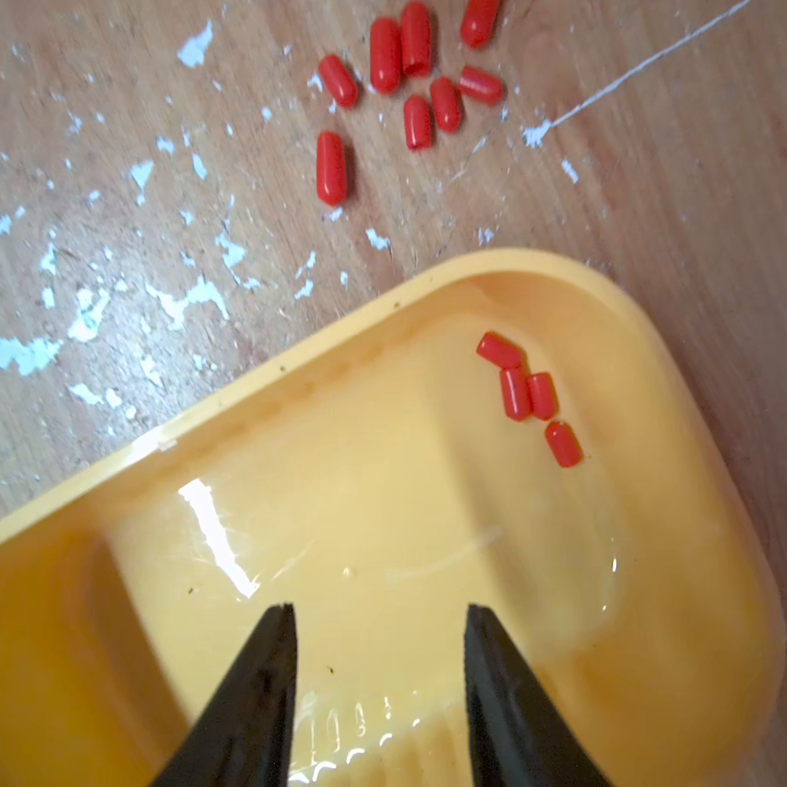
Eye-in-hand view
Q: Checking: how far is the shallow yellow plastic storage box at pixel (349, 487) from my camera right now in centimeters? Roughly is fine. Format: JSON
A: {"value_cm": 19}
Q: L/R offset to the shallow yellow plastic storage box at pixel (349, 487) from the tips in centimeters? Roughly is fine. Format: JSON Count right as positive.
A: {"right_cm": -2}
